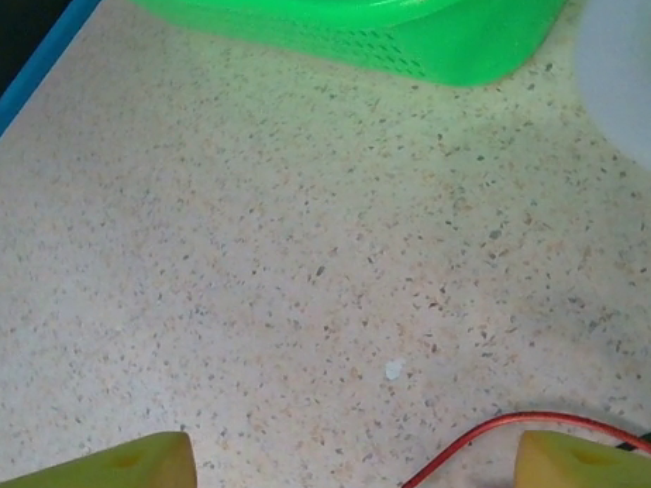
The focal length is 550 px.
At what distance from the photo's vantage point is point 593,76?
0.390 ft

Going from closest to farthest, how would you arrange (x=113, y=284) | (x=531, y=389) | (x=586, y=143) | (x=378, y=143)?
(x=531, y=389) < (x=586, y=143) < (x=378, y=143) < (x=113, y=284)

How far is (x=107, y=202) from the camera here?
38.5cm

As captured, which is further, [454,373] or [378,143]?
[378,143]

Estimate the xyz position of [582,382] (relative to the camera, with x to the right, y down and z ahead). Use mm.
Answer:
(91, 49, 191)

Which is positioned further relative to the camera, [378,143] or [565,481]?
[378,143]

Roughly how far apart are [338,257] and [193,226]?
0.349 feet

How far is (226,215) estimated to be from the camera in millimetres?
319

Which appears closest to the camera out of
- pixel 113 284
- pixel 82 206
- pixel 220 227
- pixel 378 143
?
pixel 378 143

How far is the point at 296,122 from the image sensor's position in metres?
0.32

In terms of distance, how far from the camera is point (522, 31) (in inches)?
8.91

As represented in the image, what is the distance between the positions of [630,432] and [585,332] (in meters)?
0.04

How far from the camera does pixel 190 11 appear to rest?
34.3 cm

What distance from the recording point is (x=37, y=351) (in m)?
0.36

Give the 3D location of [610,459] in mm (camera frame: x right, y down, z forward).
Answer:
(41, 31, 76)

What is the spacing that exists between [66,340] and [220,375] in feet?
0.43

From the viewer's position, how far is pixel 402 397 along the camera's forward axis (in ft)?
0.73

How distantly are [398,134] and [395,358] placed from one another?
113mm

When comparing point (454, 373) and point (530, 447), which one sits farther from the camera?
point (454, 373)

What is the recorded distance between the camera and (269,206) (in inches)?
11.95

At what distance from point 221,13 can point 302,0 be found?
0.13 m

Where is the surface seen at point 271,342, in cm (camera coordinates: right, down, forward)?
(-2.6, 4.7, 26.8)

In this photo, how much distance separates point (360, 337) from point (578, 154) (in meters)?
0.12
